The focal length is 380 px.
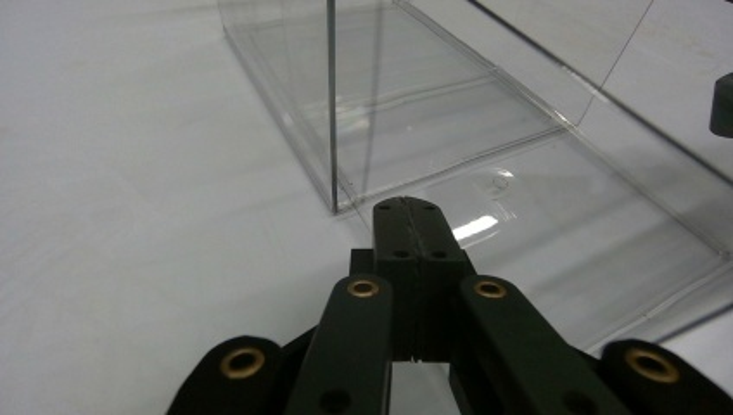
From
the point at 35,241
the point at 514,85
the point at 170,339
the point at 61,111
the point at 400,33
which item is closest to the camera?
the point at 170,339

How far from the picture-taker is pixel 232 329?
0.130 metres

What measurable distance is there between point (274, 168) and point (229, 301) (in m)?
0.071

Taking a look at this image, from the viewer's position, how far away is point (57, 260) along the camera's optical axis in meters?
0.143

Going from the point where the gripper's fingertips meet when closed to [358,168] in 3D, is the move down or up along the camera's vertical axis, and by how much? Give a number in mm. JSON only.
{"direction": "up", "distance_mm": 27}

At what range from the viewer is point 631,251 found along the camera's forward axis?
6.43 inches

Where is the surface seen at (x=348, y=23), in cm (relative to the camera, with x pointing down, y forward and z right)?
(-14.5, 29.4, -1.4)

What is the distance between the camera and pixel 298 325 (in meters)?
0.132

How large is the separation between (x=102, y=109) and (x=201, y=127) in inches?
2.28

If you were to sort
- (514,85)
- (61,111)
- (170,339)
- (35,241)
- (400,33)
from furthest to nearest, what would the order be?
1. (400,33)
2. (514,85)
3. (61,111)
4. (35,241)
5. (170,339)

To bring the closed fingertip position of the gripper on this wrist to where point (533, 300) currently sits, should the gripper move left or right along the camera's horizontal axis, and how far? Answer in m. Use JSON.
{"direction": "right", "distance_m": 0.055}

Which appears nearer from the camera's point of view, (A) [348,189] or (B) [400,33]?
(A) [348,189]

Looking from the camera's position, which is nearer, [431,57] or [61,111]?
[61,111]

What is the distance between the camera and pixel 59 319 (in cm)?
12.8

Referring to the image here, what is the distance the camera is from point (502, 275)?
5.94 inches

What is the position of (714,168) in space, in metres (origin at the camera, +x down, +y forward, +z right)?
(-0.022, 0.205, 0.192)

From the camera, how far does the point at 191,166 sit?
0.180 metres

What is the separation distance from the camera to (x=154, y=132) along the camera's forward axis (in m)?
0.194

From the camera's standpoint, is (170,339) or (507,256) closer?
(170,339)

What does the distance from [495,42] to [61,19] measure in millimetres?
320

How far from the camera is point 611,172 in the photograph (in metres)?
0.197

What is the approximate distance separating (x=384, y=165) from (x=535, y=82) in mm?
139

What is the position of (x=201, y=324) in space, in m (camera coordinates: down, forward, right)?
(0.041, 0.130, -0.058)

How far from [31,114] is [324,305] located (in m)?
0.193

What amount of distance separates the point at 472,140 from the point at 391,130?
45 mm

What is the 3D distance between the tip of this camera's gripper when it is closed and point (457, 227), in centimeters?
6.1

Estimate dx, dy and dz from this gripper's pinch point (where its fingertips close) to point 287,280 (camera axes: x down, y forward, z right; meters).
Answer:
(0.020, 0.030, -0.040)
